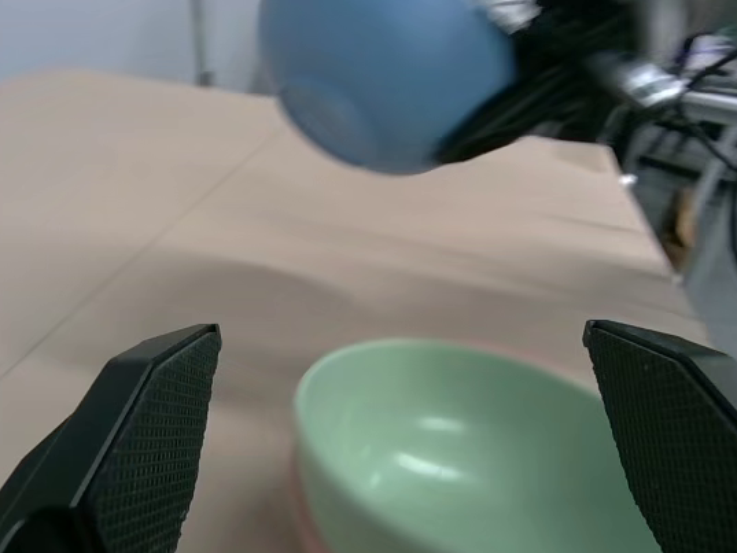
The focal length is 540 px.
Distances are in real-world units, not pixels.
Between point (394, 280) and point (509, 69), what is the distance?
0.590 ft

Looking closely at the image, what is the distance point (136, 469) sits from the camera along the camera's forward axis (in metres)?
0.064

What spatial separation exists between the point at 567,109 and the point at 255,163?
367mm

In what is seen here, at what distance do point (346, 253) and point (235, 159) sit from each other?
0.211 meters

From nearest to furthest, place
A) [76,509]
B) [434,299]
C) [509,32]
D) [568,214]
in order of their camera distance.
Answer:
[76,509] → [509,32] → [434,299] → [568,214]

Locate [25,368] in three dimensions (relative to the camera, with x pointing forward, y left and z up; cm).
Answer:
(28.1, 18.4, -4.9)

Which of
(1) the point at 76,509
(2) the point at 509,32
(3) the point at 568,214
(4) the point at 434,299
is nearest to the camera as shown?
(1) the point at 76,509

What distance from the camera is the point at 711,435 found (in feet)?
0.222

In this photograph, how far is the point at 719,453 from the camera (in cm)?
6.6

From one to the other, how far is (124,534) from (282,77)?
0.226 metres

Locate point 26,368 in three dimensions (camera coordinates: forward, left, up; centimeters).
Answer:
(28.1, 18.3, -4.9)

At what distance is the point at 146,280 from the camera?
0.358m

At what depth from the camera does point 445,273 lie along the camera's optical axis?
400 millimetres

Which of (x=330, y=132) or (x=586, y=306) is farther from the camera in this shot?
(x=586, y=306)

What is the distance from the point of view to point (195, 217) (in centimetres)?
44.0

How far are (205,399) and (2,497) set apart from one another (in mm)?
39

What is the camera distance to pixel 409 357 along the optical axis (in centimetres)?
24.1

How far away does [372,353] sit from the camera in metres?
0.234

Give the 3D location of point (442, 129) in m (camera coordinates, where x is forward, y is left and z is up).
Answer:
(0.243, -0.033, 0.065)

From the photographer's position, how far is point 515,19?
0.738 feet

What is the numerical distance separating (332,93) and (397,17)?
0.139ft

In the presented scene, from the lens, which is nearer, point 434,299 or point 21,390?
point 21,390
